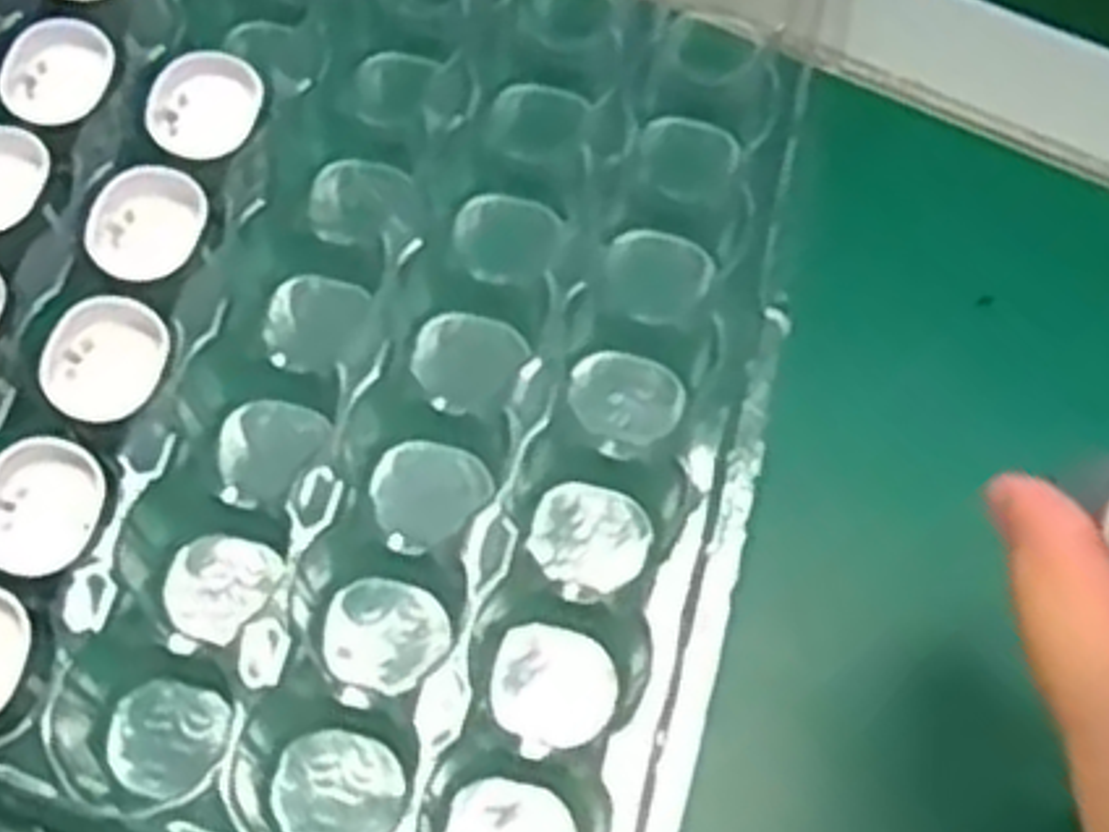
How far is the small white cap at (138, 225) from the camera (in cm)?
39.0
